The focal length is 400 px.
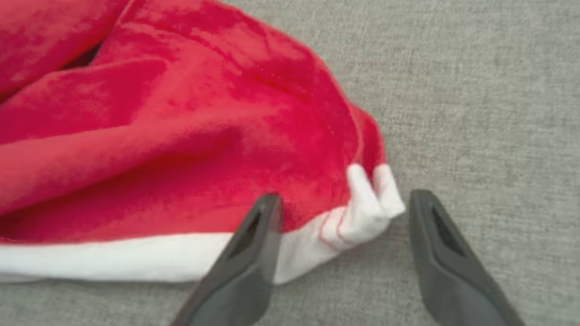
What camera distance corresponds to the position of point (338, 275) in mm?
100

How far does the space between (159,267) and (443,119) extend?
9.1 centimetres

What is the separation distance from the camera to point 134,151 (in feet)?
0.393

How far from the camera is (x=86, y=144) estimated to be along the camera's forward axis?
12.3 centimetres

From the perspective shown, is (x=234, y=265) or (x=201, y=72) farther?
(x=201, y=72)

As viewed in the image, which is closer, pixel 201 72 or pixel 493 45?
pixel 493 45

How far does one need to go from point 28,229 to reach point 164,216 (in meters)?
0.046

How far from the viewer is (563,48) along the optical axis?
118mm

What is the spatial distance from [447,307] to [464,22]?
0.105 metres

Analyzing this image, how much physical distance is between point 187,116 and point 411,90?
70 millimetres

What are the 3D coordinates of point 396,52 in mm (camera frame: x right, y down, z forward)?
(37, -38, 137)

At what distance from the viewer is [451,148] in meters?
0.110

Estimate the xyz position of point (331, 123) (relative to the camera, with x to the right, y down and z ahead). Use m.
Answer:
(0.013, -0.012, 0.118)

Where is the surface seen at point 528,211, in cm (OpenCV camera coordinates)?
(6.0, 1.2, 9.4)

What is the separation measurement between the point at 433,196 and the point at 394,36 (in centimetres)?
7.0

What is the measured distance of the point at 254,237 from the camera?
3.65 inches

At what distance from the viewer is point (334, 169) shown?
11.3 cm

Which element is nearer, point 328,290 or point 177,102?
point 328,290

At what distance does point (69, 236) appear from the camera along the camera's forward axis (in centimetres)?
12.8

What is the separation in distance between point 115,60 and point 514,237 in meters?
0.151

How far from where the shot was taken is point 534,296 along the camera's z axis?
8.3 cm

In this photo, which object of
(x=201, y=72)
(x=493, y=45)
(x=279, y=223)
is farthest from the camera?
(x=201, y=72)

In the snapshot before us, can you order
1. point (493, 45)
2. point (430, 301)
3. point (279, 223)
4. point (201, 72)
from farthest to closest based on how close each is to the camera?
point (201, 72)
point (493, 45)
point (279, 223)
point (430, 301)
